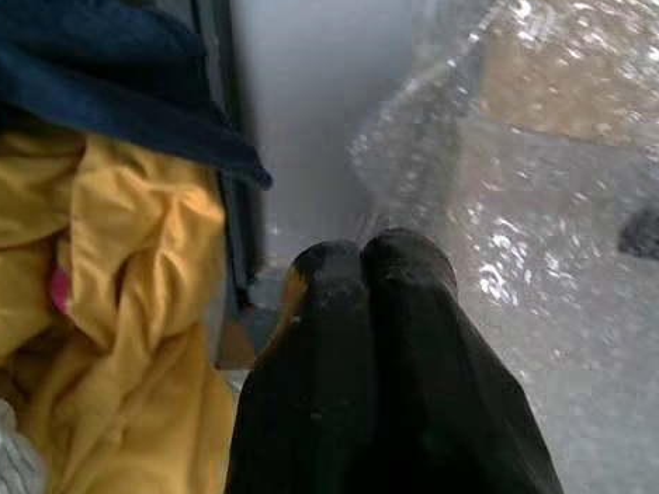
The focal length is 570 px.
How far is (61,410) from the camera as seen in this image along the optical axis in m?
0.212

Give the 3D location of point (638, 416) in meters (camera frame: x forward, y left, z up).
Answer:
(0.229, -0.123, -0.067)

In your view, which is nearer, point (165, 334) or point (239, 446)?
point (239, 446)

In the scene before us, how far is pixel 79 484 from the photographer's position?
0.217m

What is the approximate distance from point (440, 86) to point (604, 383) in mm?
134

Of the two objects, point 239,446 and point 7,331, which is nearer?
point 239,446

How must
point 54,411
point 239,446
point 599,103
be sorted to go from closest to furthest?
point 239,446 < point 599,103 < point 54,411

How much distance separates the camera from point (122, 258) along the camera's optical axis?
0.701 feet

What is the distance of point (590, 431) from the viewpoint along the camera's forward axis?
24.4 cm

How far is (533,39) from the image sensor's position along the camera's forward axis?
0.589 feet

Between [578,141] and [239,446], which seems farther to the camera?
[578,141]

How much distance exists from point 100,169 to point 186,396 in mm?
102

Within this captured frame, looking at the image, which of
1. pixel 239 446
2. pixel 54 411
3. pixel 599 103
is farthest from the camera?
pixel 54 411

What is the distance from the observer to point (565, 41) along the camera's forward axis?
0.570 feet

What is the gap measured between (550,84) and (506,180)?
1.50 inches

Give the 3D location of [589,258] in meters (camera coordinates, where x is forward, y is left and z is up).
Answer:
(0.202, -0.092, -0.004)

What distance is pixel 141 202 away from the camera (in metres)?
0.213

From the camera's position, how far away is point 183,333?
9.61 inches

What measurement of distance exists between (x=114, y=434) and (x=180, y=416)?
2.8cm

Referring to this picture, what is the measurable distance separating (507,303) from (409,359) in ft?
0.593

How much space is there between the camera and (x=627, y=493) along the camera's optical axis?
252 millimetres

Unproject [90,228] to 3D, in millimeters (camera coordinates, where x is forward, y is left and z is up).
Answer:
(204, 85, 7)

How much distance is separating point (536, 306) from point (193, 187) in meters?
0.140
